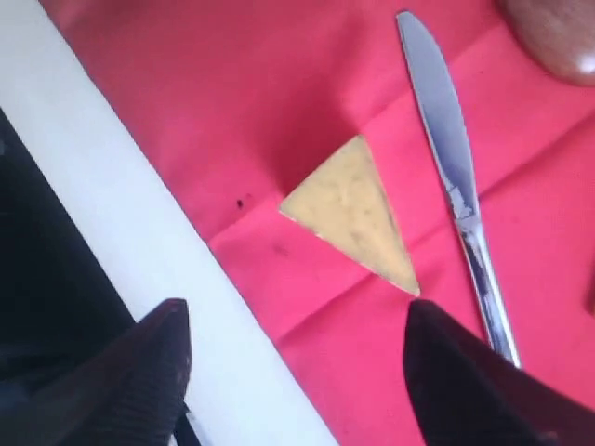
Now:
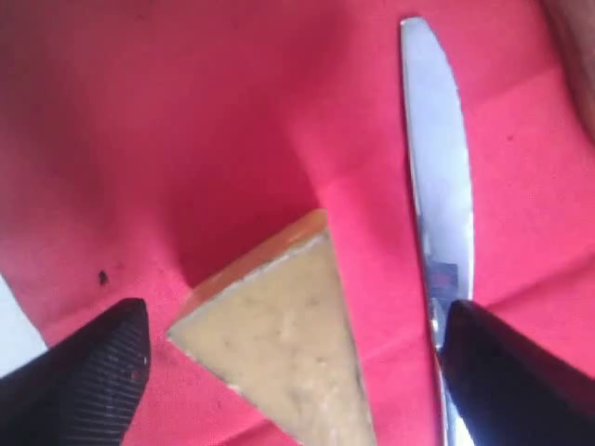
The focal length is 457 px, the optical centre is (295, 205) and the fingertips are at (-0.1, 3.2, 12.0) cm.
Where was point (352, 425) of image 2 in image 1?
[391, 248]
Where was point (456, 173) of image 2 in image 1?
[448, 101]
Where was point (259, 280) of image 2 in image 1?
[324, 169]
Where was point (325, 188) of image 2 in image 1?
[365, 126]
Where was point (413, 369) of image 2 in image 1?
[442, 238]
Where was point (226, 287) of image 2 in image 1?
[306, 177]
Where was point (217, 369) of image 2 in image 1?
[309, 225]
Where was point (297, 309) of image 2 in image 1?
[348, 184]
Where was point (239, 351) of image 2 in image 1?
[319, 213]
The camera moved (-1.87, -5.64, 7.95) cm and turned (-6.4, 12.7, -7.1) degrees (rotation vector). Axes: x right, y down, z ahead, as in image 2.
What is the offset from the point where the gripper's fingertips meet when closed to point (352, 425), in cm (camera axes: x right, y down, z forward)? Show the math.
Same point in image 1: (391, 248)
Lens distortion: small
With the camera's turn undone = (391, 248) rotated by (6.4, -12.7, 7.1) degrees = (286, 201)
Disparity in y = 201 - 425 = -224 px
Pixels from centre = 201 - 205 = -4 px
Depth = (focal length · move down - pixels from centre · move ahead) / disparity = (457 · (-5.64) - (-4) · 7.95) / (-224) = (-2577.48 - (-31.8)) / (-224) = -2545.68 / (-224) = 11.4 cm
Right of the camera = (x - centre x) · depth / focal length = (352 - 295) · 11.4 / 457 = 1.4 cm
Down from the camera = (y - centre y) · depth / focal length = (425 - 205) · 11.4 / 457 = 5.5 cm
From the fingertips = (right, down, depth) - fingertips = (1.4, 5.5, 11.4) - (-0.1, 3.2, 12.0) = (1.5, 2.3, -0.6) cm
Is that point where the fingertips would close? no
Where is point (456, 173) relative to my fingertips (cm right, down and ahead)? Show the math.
Same point in image 1: (448, 101)
Lens distortion: small
With the camera's turn undone = (448, 101) rotated by (6.4, -12.7, 7.1) degrees = (359, 66)
Disparity in y = 66 - 173 = -107 px
Pixels from centre = 66 - 205 = -139 px
Depth = (focal length · move down - pixels from centre · move ahead) / disparity = (457 · (-5.64) - (-139) · 7.95) / (-107) = (-2577.48 - (-1105.05)) / (-107) = -1472.43 / (-107) = 13.8 cm
Right of the camera = (x - centre x) · depth / focal length = (456 - 295) · 13.8 / 457 = 4.9 cm
Down from the camera = (y - centre y) · depth / focal length = (173 - 205) · 13.8 / 457 = -1.0 cm
From the fingertips = (right, down, depth) - fingertips = (4.9, -1.0, 13.8) - (-0.1, 3.2, 12.0) = (5.0, -4.2, 1.8) cm
Is that point where the fingertips would close? no
